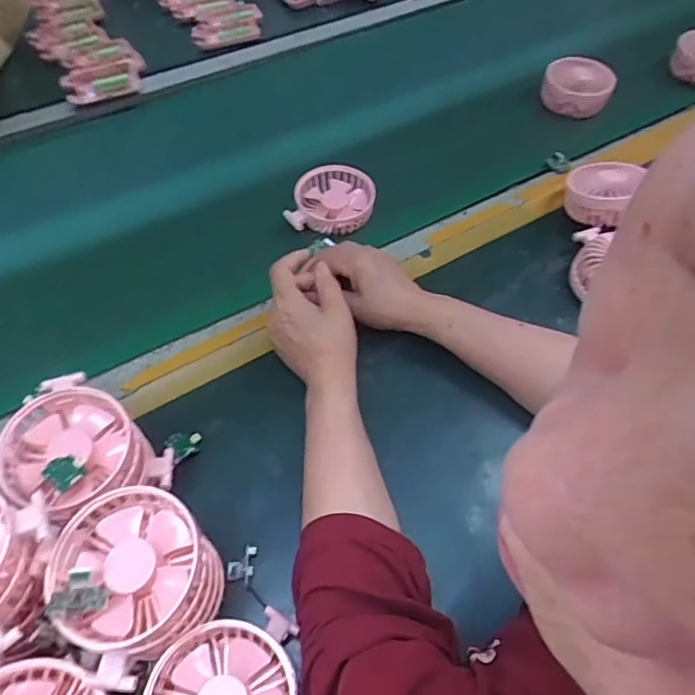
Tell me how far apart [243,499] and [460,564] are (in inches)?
7.55

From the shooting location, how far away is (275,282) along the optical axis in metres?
0.511

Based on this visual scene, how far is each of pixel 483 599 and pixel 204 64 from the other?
774 millimetres

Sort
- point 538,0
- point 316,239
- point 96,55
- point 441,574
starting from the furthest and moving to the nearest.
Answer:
point 538,0 → point 96,55 → point 316,239 → point 441,574

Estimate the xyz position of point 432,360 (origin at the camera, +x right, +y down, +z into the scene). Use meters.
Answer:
(0.083, 0.013, 0.542)

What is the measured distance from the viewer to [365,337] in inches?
21.66

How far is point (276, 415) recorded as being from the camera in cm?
51.5

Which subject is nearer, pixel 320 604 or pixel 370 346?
pixel 320 604

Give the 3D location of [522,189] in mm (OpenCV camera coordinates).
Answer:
(211, -191, 675)

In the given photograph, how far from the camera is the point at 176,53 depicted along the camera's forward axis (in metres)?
0.853

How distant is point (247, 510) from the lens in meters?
0.478

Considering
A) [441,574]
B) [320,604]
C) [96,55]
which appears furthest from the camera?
[96,55]

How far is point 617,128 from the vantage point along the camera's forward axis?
0.791 metres

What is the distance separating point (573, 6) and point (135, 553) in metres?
1.135

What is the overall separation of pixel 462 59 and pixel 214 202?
0.592 meters

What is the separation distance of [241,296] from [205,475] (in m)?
0.225

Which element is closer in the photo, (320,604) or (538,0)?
(320,604)

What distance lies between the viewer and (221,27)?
857mm

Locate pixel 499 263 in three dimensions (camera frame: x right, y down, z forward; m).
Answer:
(0.168, -0.093, 0.620)

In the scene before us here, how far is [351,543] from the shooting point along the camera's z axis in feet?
1.323

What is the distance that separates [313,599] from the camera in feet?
1.261

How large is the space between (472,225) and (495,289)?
0.284ft

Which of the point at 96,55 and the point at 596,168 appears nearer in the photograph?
the point at 596,168
